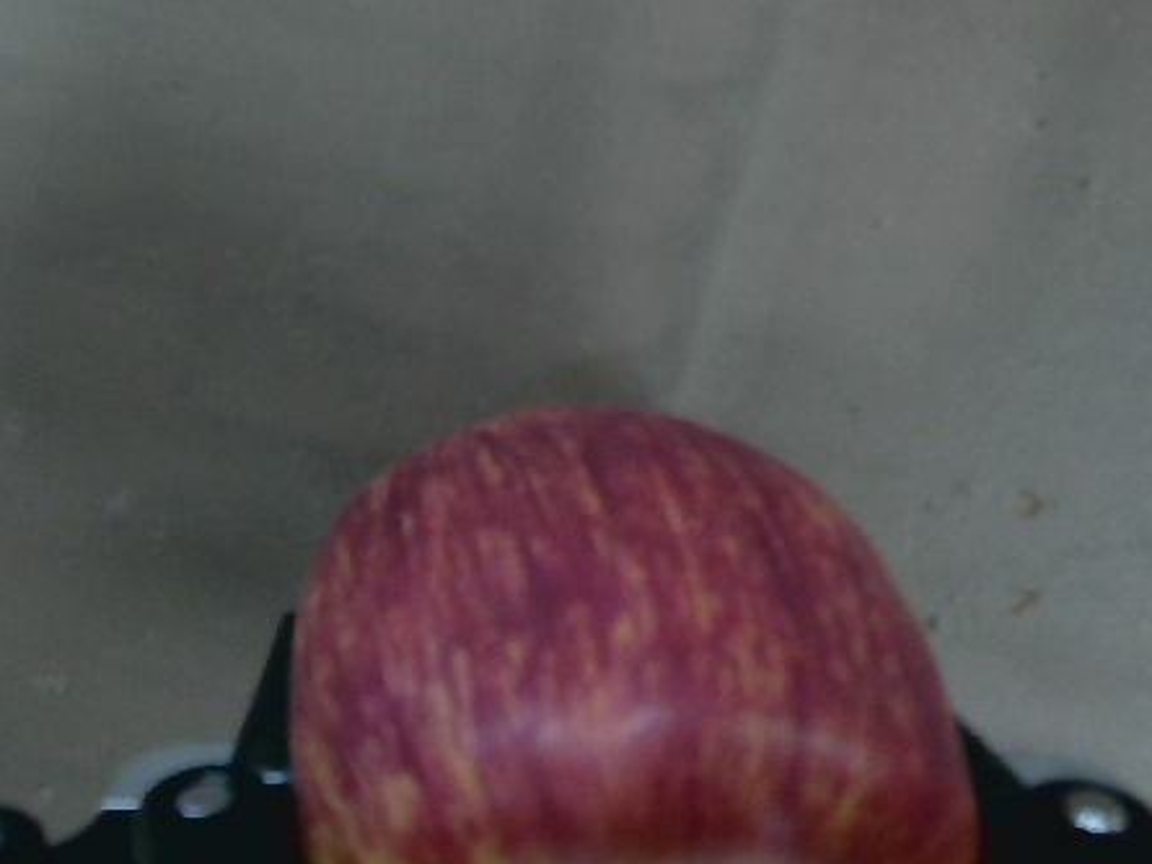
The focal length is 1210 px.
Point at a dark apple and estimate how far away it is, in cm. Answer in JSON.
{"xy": [612, 668], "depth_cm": 10.8}
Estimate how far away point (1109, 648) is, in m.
0.170
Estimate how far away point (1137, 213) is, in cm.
15.7
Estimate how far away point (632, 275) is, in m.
0.161
